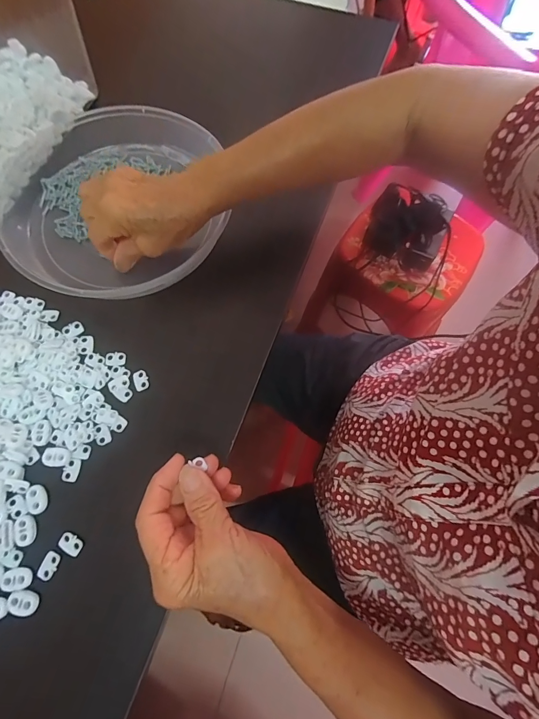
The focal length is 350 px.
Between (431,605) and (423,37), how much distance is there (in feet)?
6.06

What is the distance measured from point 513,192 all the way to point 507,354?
102 mm

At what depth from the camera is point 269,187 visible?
0.30m

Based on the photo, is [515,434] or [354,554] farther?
[354,554]

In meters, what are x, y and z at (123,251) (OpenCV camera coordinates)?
(-0.141, -0.105, 0.338)

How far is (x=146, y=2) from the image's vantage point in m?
0.56

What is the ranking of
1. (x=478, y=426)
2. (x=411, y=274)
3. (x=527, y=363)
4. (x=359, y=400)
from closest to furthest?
(x=527, y=363)
(x=478, y=426)
(x=359, y=400)
(x=411, y=274)

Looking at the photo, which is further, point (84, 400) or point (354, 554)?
point (354, 554)

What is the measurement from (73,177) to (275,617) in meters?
0.47

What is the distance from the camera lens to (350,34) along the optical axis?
546 millimetres

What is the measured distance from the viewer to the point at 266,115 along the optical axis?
73.8 cm

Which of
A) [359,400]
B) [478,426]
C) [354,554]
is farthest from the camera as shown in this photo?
[359,400]

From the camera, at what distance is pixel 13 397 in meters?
0.31

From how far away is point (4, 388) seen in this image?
311 mm

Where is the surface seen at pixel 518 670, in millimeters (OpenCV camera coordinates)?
(133, 166, 187)

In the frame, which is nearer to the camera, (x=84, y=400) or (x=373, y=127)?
(x=373, y=127)

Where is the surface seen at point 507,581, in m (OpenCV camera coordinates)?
(0.139, 0.130, 0.205)

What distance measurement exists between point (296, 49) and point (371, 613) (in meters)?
0.82

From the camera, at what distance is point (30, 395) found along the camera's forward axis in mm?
313

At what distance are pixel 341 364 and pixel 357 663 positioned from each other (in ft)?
1.08

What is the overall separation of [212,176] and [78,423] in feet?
0.79

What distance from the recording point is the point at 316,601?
0.24m

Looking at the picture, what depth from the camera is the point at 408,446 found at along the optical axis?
0.29 m
